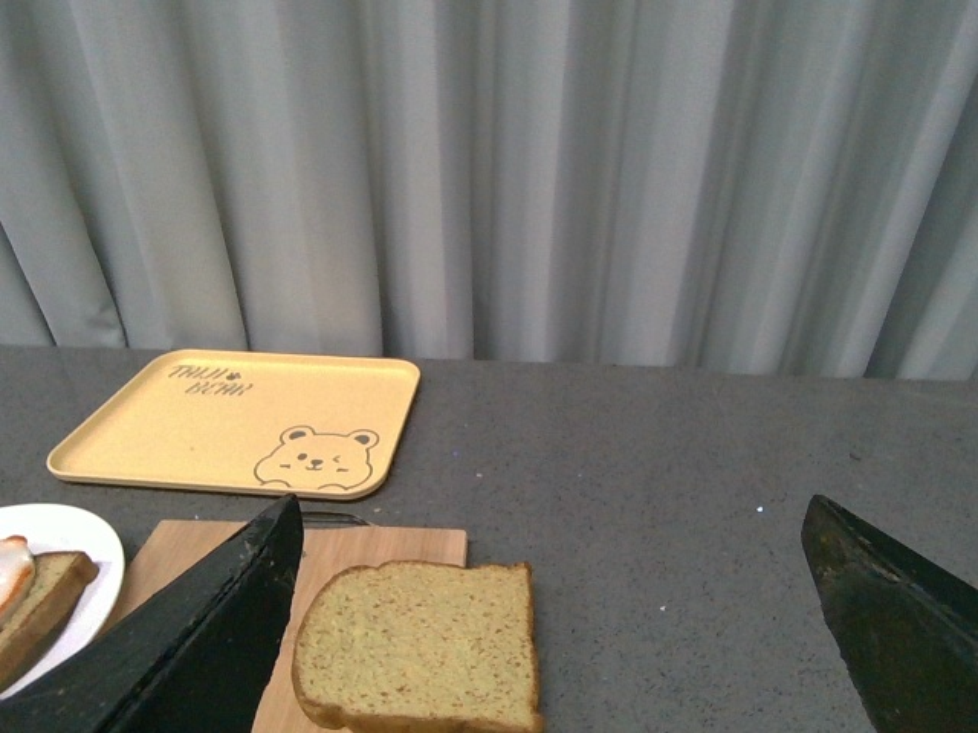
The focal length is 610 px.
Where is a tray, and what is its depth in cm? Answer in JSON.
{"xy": [205, 420], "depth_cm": 61.8}
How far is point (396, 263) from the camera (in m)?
0.70
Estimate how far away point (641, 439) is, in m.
0.60
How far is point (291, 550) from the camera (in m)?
0.09
